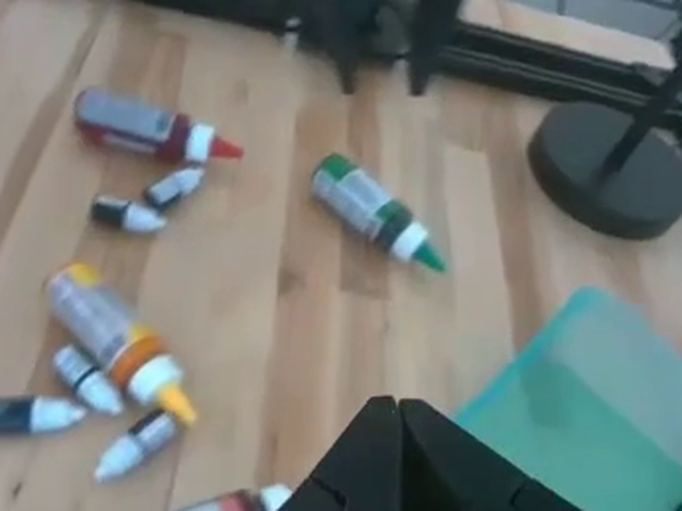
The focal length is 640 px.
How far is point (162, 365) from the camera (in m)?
0.36
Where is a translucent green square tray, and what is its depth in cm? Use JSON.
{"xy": [602, 413], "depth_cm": 44.7}
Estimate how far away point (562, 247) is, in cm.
53.5
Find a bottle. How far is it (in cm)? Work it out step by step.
Location: (369, 210)
Opposite edges: (320, 165), (440, 271)
Span in the image = √((440 − 320)² + (271 − 165)²) = 160 px
True span ≈ 11.8 cm
Distance = focal length × true span ÷ span in the image = 640 × 11.8 ÷ 160 = 47.2 cm
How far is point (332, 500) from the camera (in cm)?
6.9
